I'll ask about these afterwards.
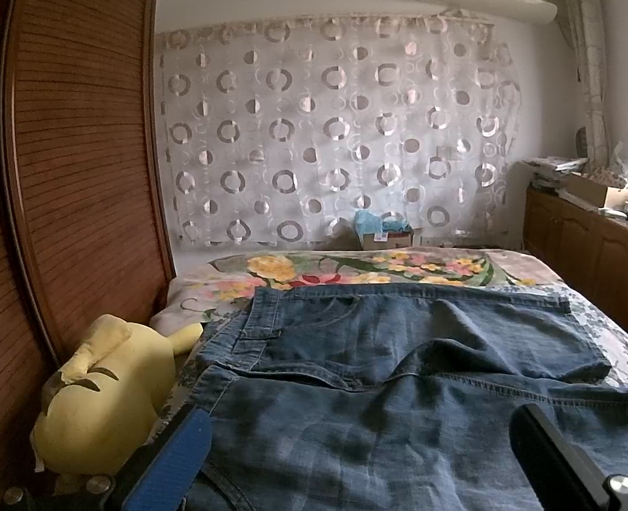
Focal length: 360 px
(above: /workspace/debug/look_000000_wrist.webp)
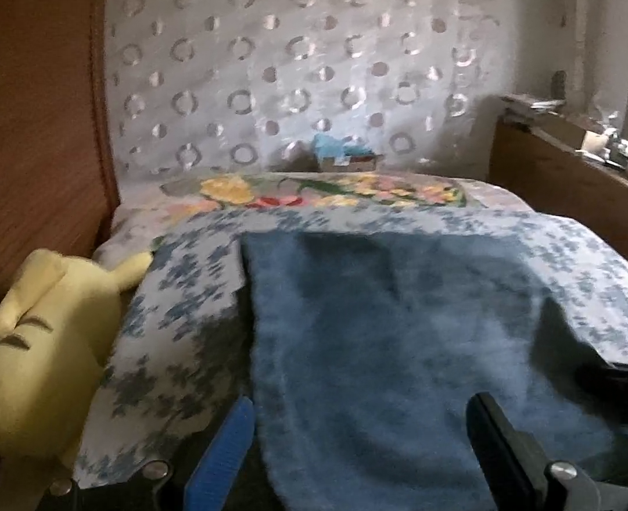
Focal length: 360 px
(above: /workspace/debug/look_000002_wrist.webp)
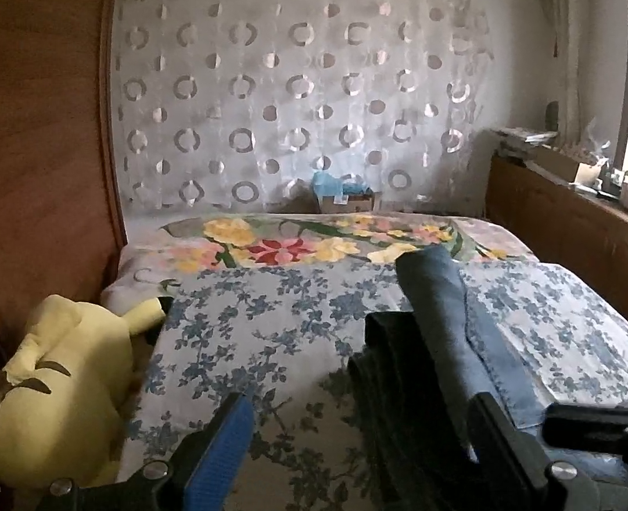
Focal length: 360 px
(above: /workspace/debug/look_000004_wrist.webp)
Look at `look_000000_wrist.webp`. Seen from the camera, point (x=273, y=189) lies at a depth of 228cm.
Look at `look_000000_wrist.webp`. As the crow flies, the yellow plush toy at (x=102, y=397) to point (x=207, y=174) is 194cm.
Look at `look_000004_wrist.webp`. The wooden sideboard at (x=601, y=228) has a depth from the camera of 131cm.
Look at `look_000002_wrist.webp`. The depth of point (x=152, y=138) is 198cm.
